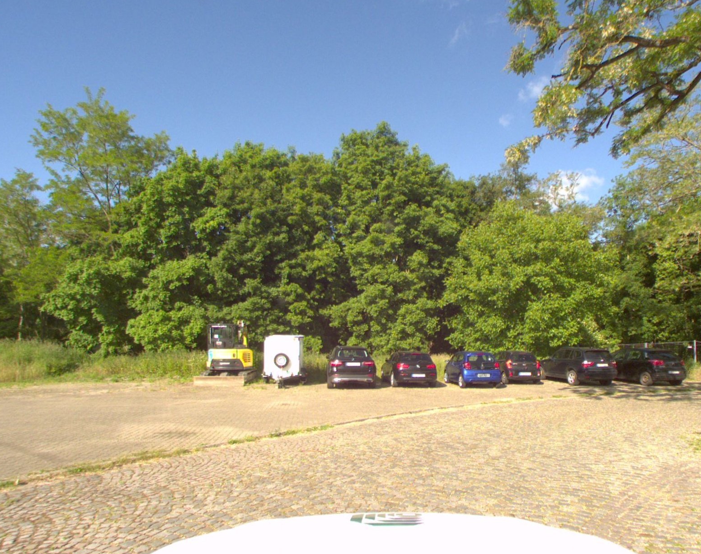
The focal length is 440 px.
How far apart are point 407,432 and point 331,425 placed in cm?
184

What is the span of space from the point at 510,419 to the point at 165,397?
414 inches

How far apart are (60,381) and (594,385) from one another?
23.1 metres

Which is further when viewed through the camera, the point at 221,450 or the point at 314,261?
the point at 314,261

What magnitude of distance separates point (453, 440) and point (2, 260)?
1543 inches

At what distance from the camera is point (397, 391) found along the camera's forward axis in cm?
1523

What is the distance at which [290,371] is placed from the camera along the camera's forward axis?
17.4 meters

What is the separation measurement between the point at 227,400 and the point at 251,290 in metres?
16.0

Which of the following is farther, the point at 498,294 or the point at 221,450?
the point at 498,294

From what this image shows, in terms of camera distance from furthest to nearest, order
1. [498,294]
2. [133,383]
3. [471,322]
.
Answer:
[471,322]
[498,294]
[133,383]

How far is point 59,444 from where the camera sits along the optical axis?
23.9 feet

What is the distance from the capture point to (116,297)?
28.9m

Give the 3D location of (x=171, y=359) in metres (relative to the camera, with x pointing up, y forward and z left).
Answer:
(-3.90, 21.04, 8.42)

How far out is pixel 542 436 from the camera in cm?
715

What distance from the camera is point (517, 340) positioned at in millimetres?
26764

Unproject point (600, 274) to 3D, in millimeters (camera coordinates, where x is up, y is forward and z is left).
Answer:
(126, 24565, -14413)

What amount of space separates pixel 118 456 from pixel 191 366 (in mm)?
16008

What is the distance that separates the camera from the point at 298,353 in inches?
690

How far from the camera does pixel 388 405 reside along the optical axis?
37.5 feet

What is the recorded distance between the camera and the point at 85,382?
1909 cm

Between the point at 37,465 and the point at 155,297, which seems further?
the point at 155,297

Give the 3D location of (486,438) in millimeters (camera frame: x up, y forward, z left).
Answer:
(-2668, 6923, -2303)

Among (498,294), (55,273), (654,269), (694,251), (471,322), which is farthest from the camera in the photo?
(654,269)
